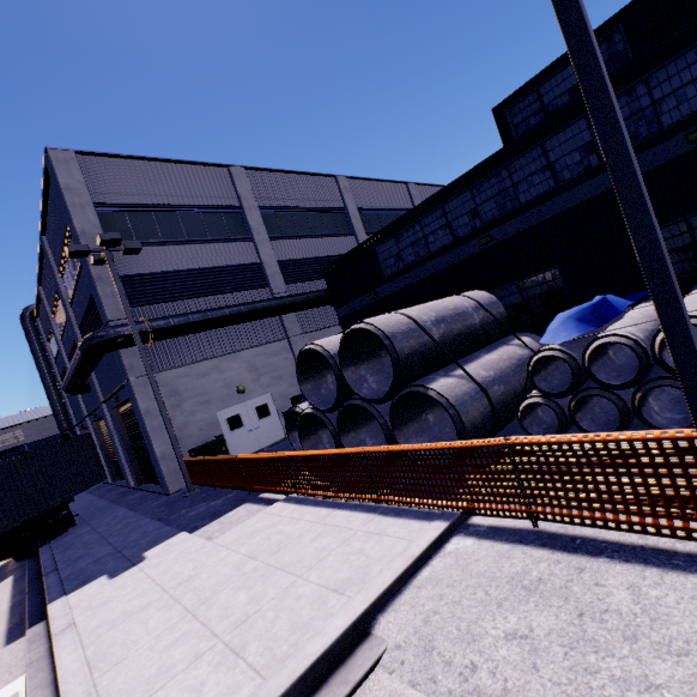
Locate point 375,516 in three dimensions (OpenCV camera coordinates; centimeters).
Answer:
(49, 302, 680)

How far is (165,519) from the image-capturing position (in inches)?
490

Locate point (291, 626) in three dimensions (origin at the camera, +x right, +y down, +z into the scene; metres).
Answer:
(-0.69, 3.38, 4.60)

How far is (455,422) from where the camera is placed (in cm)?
768

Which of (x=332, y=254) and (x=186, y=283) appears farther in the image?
(x=332, y=254)

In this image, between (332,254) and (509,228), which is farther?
(332,254)

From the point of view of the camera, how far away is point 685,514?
3742mm

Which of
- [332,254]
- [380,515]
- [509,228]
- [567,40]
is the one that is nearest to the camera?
[567,40]

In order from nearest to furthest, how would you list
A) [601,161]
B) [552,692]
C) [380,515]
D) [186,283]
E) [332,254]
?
[552,692]
[380,515]
[601,161]
[186,283]
[332,254]

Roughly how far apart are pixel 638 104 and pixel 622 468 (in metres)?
10.1

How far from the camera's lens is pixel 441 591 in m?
4.49

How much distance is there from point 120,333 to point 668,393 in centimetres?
1718

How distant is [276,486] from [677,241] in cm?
1268

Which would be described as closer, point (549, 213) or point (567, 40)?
point (567, 40)

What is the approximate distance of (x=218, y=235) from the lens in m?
20.5

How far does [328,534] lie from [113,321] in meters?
14.1

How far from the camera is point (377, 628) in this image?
4314 mm

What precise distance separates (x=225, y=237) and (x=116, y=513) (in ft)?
45.0

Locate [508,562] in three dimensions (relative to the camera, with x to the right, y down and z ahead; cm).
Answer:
(196, 262, 456)

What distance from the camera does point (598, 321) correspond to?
308 inches

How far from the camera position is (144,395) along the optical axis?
641 inches

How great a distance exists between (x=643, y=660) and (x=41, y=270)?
33292 mm

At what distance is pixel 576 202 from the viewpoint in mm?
11419
